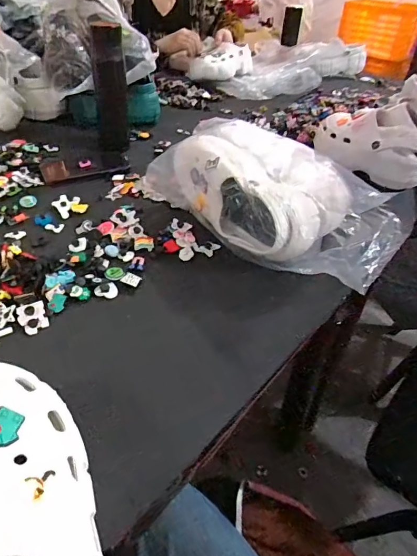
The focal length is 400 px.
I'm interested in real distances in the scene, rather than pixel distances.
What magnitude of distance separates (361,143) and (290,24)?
0.878 metres

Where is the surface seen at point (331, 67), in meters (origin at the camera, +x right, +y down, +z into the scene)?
(0.417, -0.717, 1.339)

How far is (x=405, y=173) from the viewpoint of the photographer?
75.0 cm

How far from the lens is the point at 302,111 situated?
41.25 inches

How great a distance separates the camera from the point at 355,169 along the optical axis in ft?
2.656

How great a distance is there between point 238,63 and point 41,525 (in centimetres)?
128.7

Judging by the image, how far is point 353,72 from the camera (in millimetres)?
1365

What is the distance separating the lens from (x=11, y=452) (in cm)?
26.8

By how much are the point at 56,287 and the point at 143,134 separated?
0.516m

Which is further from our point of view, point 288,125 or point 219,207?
point 288,125

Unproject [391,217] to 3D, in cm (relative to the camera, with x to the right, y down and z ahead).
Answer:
(29.1, -9.7, 64.1)

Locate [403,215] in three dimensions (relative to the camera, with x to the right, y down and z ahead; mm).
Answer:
(309, -100, 640)

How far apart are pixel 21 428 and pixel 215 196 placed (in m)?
0.386

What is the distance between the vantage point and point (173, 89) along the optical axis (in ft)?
3.711

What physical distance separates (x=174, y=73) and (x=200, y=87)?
5.23 inches

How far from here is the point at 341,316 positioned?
83.4cm

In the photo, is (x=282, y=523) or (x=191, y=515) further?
(x=282, y=523)

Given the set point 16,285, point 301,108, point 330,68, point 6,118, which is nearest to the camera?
point 16,285

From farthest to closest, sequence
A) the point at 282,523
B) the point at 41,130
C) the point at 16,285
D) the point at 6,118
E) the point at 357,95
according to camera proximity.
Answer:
1. the point at 357,95
2. the point at 41,130
3. the point at 6,118
4. the point at 282,523
5. the point at 16,285

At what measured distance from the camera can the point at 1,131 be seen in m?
0.850

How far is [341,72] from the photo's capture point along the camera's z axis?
53.28 inches

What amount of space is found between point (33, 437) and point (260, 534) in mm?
491

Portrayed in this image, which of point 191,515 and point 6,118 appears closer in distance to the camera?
point 191,515
